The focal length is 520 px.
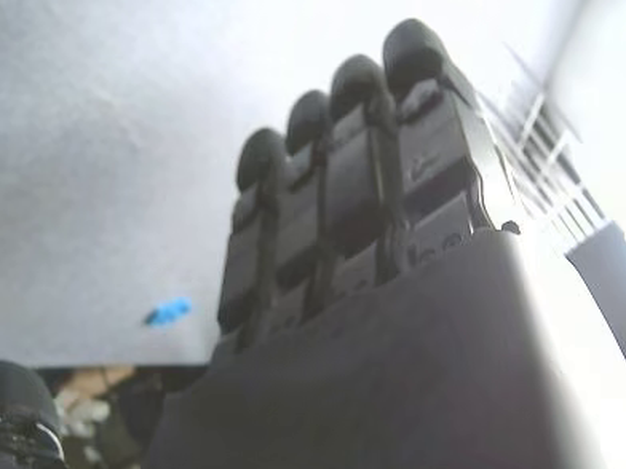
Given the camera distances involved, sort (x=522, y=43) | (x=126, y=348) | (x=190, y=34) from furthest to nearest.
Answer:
(x=126, y=348) > (x=522, y=43) > (x=190, y=34)

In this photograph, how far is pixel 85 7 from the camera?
0.202m

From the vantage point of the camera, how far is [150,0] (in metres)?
0.217

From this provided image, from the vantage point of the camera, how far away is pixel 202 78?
27.6cm

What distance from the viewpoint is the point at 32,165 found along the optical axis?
263 millimetres

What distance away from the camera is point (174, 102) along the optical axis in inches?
11.09

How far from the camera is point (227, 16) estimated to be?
0.249m

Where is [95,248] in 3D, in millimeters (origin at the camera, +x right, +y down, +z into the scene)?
(-158, 10, 371)

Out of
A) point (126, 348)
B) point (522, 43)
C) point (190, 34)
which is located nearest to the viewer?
point (190, 34)

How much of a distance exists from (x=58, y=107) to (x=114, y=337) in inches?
15.34

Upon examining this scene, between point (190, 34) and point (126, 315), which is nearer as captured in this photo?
point (190, 34)

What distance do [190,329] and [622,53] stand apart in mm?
577

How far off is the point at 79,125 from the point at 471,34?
0.947ft

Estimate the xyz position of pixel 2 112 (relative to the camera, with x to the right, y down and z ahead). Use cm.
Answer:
(-13.6, -5.4, 22.3)

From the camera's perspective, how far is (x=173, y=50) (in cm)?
24.7

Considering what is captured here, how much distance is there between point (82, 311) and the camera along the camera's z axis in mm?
460

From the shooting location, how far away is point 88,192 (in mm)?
308

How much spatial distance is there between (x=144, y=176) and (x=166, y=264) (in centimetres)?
15.5

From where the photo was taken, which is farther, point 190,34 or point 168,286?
point 168,286

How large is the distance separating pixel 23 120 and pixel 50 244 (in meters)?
0.127

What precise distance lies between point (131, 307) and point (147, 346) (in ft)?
0.620

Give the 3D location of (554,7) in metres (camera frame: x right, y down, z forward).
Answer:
(0.192, -0.182, 0.436)

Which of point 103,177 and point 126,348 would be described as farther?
point 126,348
